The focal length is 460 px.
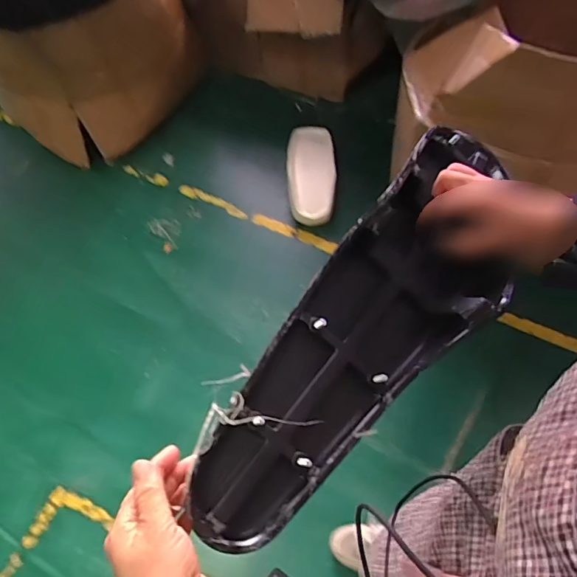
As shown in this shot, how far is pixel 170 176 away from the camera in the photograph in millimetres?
1856

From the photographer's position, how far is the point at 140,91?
167.7cm

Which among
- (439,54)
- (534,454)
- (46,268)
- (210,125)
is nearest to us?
(534,454)

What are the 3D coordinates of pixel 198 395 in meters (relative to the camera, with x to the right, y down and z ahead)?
(-0.282, 0.338, 1.459)

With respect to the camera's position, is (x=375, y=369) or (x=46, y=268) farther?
(x=46, y=268)

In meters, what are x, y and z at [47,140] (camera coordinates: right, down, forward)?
(-0.957, -0.588, 1.840)

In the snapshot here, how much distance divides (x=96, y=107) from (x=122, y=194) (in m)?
0.320

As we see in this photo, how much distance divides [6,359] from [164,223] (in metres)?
0.698

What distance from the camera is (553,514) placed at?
0.797 feet

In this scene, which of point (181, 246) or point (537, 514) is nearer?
point (537, 514)

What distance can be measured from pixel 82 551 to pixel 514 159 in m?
1.476

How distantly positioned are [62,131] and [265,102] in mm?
793

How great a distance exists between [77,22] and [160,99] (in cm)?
40.0

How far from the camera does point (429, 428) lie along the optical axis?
1.275 meters

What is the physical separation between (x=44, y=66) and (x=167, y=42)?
0.401 meters

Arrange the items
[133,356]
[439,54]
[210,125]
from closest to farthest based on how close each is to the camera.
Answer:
[439,54]
[133,356]
[210,125]

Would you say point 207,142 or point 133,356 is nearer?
point 133,356

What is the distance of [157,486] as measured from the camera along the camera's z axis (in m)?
0.342

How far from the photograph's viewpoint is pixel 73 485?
1318mm

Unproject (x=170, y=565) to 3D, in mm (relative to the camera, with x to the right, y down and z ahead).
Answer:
(-76, 179, 299)

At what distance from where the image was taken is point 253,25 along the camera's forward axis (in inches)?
68.32

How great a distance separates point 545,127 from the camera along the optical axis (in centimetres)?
96.8

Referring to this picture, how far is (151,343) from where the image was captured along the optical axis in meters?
1.518
